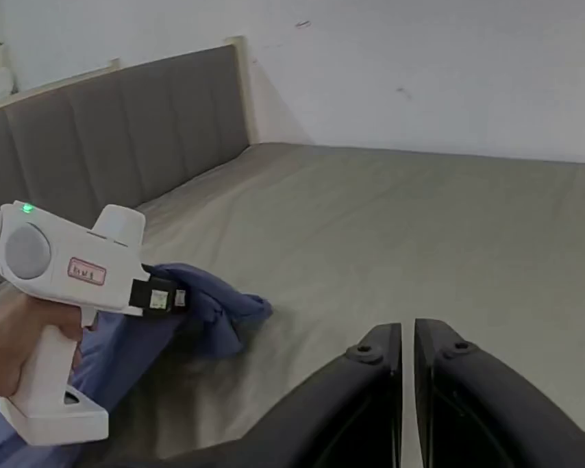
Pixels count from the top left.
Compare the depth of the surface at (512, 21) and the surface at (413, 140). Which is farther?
the surface at (413, 140)
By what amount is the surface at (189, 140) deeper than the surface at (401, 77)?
6.6 inches
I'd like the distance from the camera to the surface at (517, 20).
28.9 inches
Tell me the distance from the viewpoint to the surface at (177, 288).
18.2 inches
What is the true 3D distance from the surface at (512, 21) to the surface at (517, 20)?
0.5 inches
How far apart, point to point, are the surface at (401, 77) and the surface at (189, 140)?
26.2 inches
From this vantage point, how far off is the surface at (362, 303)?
22.2 inches
